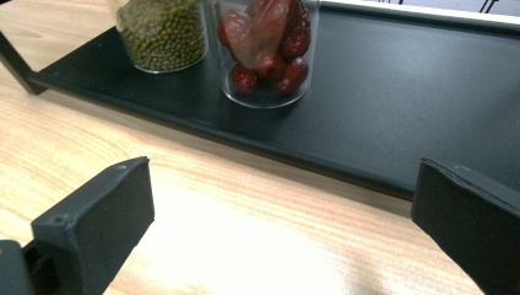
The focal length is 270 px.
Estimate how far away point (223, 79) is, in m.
0.176
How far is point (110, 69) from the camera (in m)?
0.208
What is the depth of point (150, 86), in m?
0.192
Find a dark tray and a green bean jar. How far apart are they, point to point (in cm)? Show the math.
Dark tray: pixel (410, 98), depth ≈ 17.5 cm
Green bean jar: pixel (160, 25), depth ≈ 17.7 cm
Gap in the image plane ≈ 17.3 cm
Depth gap = 17.7 − 17.5 = 0.2 cm
Straight-line distance = √(gap in the image plane² + depth gap²) = √(17.3² + 0.2²) = 17.3 cm
